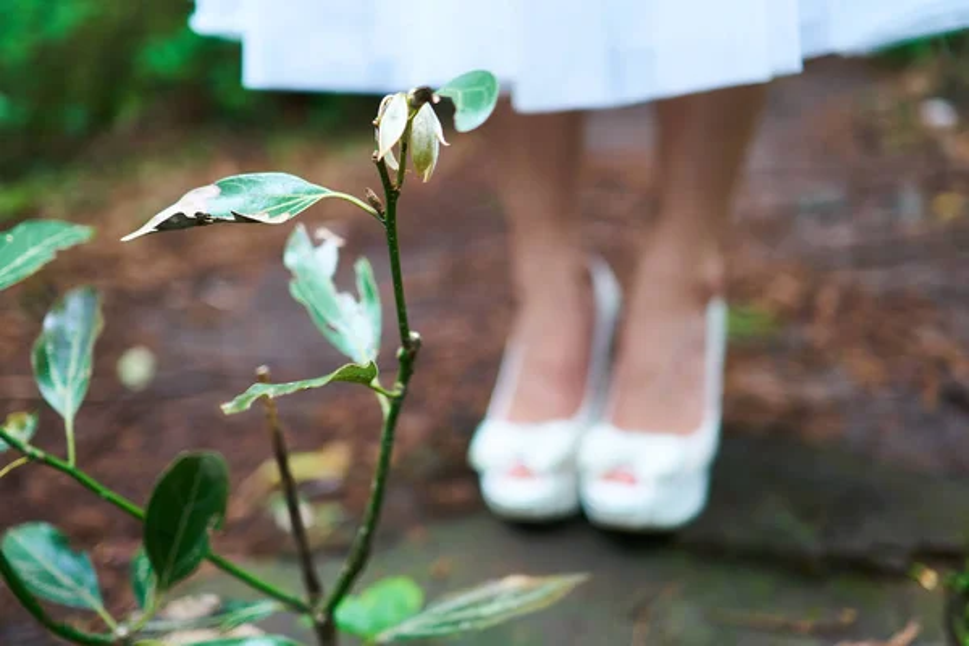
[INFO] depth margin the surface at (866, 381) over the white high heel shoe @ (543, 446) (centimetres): 12.9
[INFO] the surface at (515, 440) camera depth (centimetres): 84.7
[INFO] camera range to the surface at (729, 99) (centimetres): 81.3
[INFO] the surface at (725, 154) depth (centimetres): 83.4
